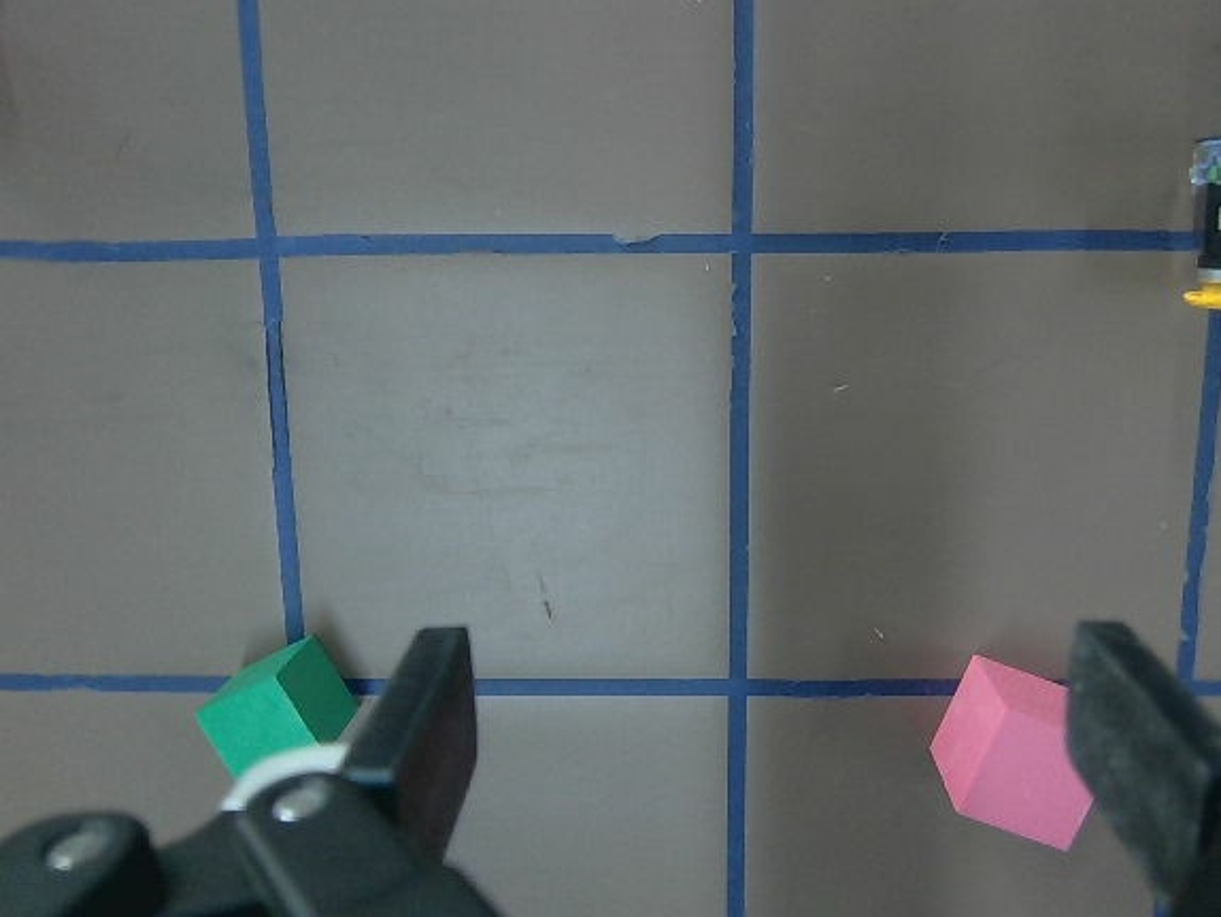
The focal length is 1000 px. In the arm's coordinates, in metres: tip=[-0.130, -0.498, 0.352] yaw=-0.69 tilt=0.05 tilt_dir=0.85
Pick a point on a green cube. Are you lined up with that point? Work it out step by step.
Green cube: pixel (286, 703)
Going straight down, the gripper lands at: (735, 372)
Offset right in the image ~ -0.219 m
Offset up in the image ~ -0.152 m
Image right, in the arm's axes = (cos(yaw), sin(yaw)) = (cos(-0.69), sin(-0.69)) = (0.771, -0.637)
Image up, in the arm's axes = (-sin(yaw), cos(yaw)) = (0.637, 0.771)
Move = offset right * image right + offset up * image up = -0.219 * (0.771, -0.637) + (-0.152) * (0.637, 0.771) = (-0.266, 0.022) m
Target = tip + move = (-0.130, -0.498) + (-0.266, 0.022) = (-0.396, -0.476) m
Distance to move = sqrt((-0.266)**2 + 0.022**2) = 0.267 m
Lined up (within 0.02 m)? 0.267 >= 0.02, so no
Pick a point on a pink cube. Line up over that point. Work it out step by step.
Pink cube: pixel (1000, 752)
Going straight down, the gripper lands at: (735, 372)
Offset right in the image ~ 0.123 m
Offset up in the image ~ -0.174 m
Image right, in the arm's axes = (cos(yaw), sin(yaw)) = (cos(-0.69), sin(-0.69)) = (0.771, -0.637)
Image up, in the arm's axes = (-sin(yaw), cos(yaw)) = (0.637, 0.771)
Move = offset right * image right + offset up * image up = 0.123 * (0.771, -0.637) + (-0.174) * (0.637, 0.771) = (-0.016, -0.213) m
Target = tip + move = (-0.130, -0.498) + (-0.016, -0.213) = (-0.146, -0.711) m
Distance to move = sqrt((-0.016)**2 + (-0.213)**2) = 0.214 m
Lined up already (within 0.02 m)? 0.214 >= 0.02, so no
